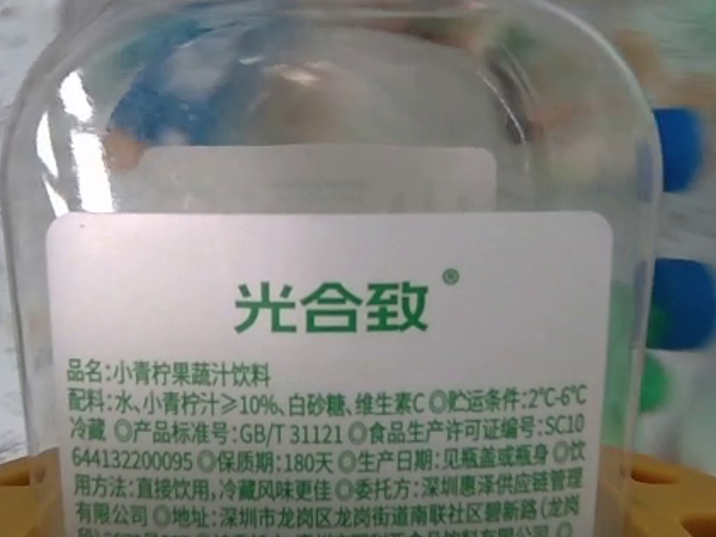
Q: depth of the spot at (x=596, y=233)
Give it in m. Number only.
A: 0.061
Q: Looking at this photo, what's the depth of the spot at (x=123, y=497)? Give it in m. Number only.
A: 0.061
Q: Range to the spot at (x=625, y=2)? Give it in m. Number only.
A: 0.272
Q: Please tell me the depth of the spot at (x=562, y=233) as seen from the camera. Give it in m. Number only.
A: 0.061
